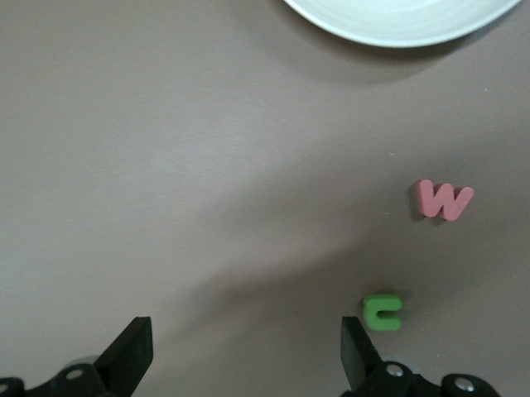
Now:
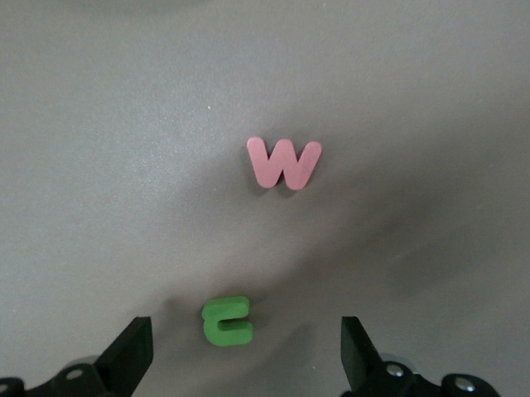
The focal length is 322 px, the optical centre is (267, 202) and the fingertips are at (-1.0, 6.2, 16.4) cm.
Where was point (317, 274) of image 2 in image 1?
[452, 283]
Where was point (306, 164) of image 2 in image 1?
[460, 203]
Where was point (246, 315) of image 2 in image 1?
[398, 309]
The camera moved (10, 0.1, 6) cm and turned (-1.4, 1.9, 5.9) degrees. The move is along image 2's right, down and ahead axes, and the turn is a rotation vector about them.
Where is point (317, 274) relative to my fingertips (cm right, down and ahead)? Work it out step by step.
Match in image 1: (452, 283)
Lens distortion: small
Corrected for the turn = (452, 283) rotated by (1.4, -1.9, -5.9) degrees = (444, 255)
Disparity in x = 444 - 317 = 127 px
Pixels from centre = 444 - 267 = 177 px
Depth = (focal length · move right - pixels from centre · move ahead) / disparity = (322 · 10 - 177 · 6) / 127 = (3220 - 1062) / 127 = 2158 / 127 = 17.0 cm
Right of the camera = (x - centre x) · depth / focal length = (317 - 267) · 17.0 / 322 = 2.6 cm
Down from the camera = (y - centre y) · depth / focal length = (274 - 202) · 17.0 / 322 = 3.8 cm
Offset = (right, down, depth) - fingertips = (2.6, 3.8, 17.0) - (-1.0, 6.2, 16.4) = (3.6, -2.4, 0.6) cm
Between the fingers? no
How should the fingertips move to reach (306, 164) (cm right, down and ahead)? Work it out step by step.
Match in image 1: (460, 203)
Lens distortion: small
Corrected for the turn = (460, 203) rotated by (1.4, -1.9, -5.9) degrees = (445, 176)
Disparity in x = 445 - 306 = 139 px
Pixels from centre = 445 - 267 = 178 px
Depth = (focal length · move right - pixels from centre · move ahead) / disparity = (322 · 10 - 178 · 6) / 139 = (3220 - 1068) / 139 = 2152 / 139 = 15.5 cm
Right of the camera = (x - centre x) · depth / focal length = (306 - 267) · 15.5 / 322 = 1.9 cm
Down from the camera = (y - centre y) · depth / focal length = (164 - 202) · 15.5 / 322 = -1.8 cm
Offset = (right, down, depth) - fingertips = (1.9, -1.8, 15.5) - (-1.0, 6.2, 16.4) = (2.9, -8.0, -0.9) cm
Between the fingers? no
